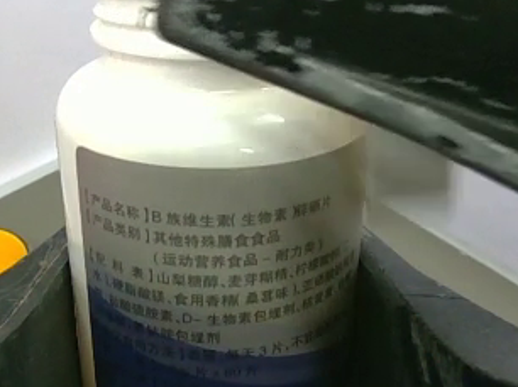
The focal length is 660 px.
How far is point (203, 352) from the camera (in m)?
0.097
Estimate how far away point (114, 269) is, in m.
0.097
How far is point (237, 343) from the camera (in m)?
0.097
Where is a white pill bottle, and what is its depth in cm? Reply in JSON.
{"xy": [215, 185], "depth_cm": 8.7}
